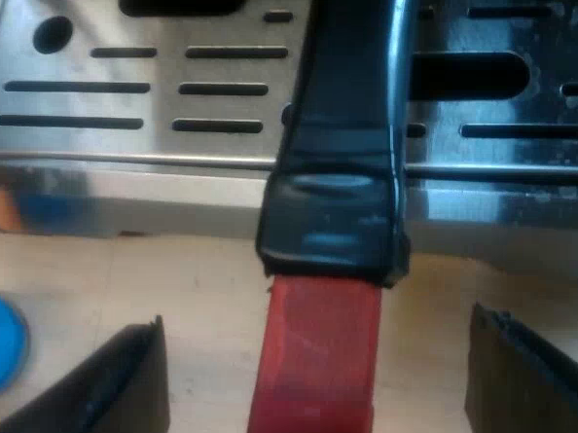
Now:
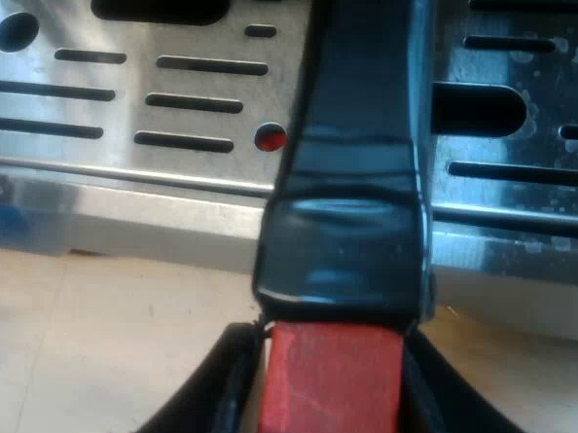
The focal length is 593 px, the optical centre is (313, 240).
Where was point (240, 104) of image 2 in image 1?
[265, 87]
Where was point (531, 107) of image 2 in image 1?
[534, 69]
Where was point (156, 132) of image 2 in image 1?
[191, 119]
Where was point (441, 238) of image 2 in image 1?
[458, 196]
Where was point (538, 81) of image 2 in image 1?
[538, 44]
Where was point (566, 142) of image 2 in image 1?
[567, 99]
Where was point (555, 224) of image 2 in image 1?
[562, 175]
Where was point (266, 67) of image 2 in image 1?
[286, 50]
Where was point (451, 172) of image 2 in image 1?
[463, 135]
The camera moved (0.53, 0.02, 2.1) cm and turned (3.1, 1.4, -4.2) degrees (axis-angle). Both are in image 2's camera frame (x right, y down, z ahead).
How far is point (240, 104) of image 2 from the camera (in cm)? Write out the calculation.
Match in image 1: (265, 87)
Lens distortion: small
Corrected for the turn = (265, 87) rotated by (-3.1, -1.4, 4.2) degrees = (261, 117)
Disparity in x = 261 - 240 = 21 px
Pixels from centre = 261 - 313 = -52 px
Depth = (focal length * move right - pixels from centre * move ahead) / disparity = (593 * 0.53 - (-52) * 2.1) / 21 = (314.29 - (-109.2)) / 21 = 423.49 / 21 = 20.2 cm
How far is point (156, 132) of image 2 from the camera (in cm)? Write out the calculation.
Match in image 1: (191, 119)
Lens distortion: small
Corrected for the turn = (191, 119) rotated by (-3.1, -1.4, 4.2) degrees = (185, 142)
Disparity in x = 185 - 156 = 29 px
Pixels from centre = 185 - 313 = -128 px
Depth = (focal length * move right - pixels from centre * move ahead) / disparity = (593 * 0.53 - (-128) * 2.1) / 29 = (314.29 - (-268.8)) / 29 = 583.09 / 29 = 20.1 cm
